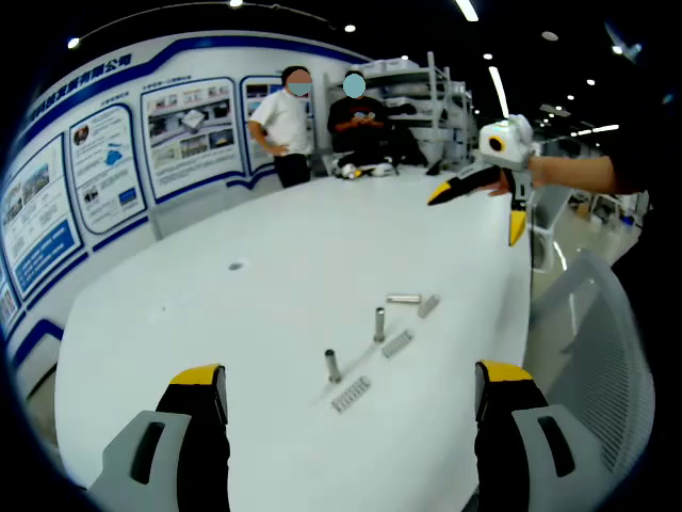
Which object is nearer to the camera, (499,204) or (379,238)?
(379,238)

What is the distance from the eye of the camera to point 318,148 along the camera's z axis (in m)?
2.550

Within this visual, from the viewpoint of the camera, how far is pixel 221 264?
0.529 metres

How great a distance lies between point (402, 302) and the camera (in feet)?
1.223

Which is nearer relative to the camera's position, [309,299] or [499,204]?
[309,299]

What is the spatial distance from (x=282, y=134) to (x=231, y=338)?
1557 millimetres

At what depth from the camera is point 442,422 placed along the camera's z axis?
19.0 centimetres

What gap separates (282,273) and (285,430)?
329 mm

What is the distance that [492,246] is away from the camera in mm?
509

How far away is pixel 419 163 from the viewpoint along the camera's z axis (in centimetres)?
210.1

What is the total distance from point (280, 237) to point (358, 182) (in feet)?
2.384

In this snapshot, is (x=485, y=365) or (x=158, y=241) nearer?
(x=485, y=365)

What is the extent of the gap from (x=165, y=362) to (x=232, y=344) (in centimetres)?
13.9

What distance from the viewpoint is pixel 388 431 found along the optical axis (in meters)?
0.192

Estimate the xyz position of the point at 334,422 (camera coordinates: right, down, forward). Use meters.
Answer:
(-0.014, 0.180, 0.206)

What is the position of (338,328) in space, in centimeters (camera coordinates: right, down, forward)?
(-1.3, 10.1, 33.4)

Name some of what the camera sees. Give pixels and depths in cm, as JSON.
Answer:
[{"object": "pins", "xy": [378, 323], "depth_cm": 28.6}]

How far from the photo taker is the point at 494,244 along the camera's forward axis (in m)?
0.519
